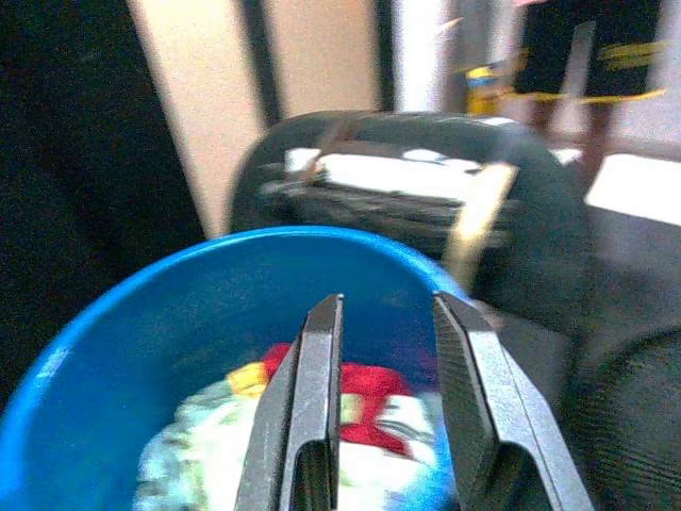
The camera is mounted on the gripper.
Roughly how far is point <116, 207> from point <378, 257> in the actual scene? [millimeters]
about 289 millimeters
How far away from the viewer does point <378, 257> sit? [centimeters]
about 36.0 centimeters
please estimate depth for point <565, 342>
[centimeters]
about 38.9 centimeters
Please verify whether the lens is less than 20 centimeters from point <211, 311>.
no
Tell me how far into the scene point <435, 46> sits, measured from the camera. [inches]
about 42.2 inches
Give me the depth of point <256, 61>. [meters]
about 0.814 meters
